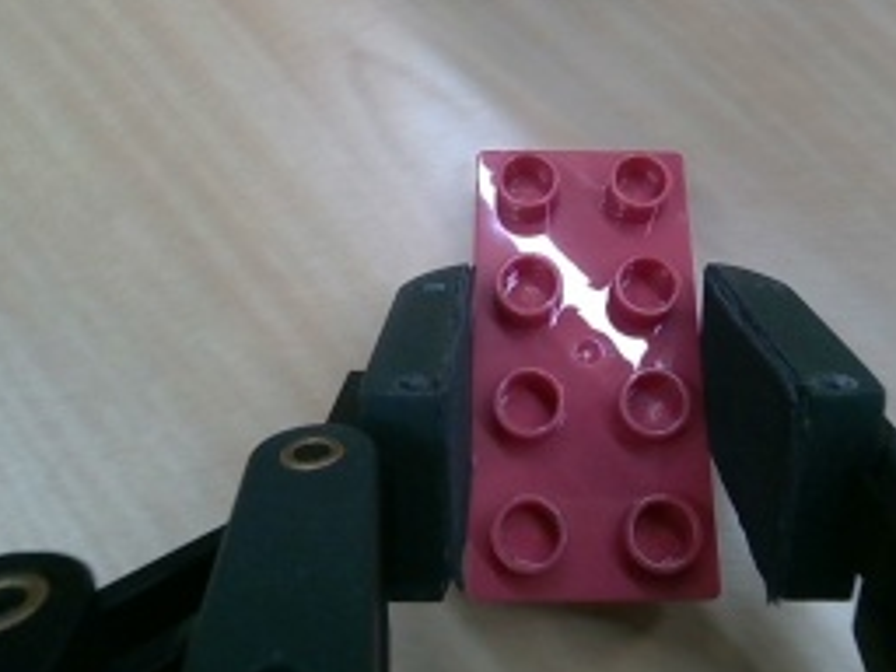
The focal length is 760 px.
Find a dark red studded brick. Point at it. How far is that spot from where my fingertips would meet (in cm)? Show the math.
Where the fingertips would meet: at (586, 327), depth ≈ 11.2 cm
Dark red studded brick: at (593, 372), depth ≈ 9.4 cm
Forward = object depth − fingertip depth = 9.4 − 11.2 = -1.8 cm
Right of the fingertips ≈ -0.1 cm
Down from the fingertips ≈ 0.4 cm
Distance = √(forward² + right² + down²) = √((-1.8)² + (-0.1)² + 0.4²) = 1.8 cm
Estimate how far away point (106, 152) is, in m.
0.131
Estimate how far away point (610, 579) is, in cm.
8.4
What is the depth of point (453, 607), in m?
0.104
